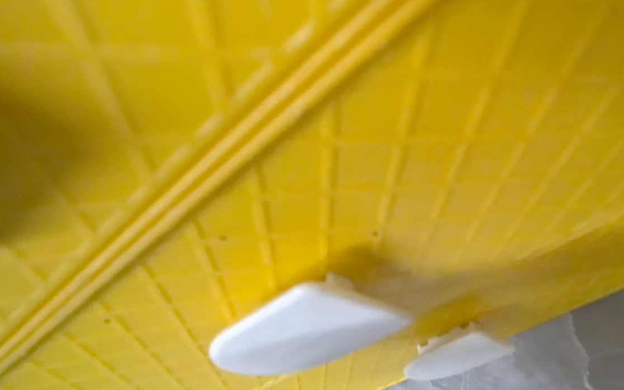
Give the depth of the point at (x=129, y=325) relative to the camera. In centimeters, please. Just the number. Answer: 8.3
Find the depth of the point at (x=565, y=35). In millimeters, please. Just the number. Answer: 42
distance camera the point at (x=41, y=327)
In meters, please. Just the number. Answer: 0.079
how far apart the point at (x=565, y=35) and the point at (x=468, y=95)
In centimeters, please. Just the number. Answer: 1.3
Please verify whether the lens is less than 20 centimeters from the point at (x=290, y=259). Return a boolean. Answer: true
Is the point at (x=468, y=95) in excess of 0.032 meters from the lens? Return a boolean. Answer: true
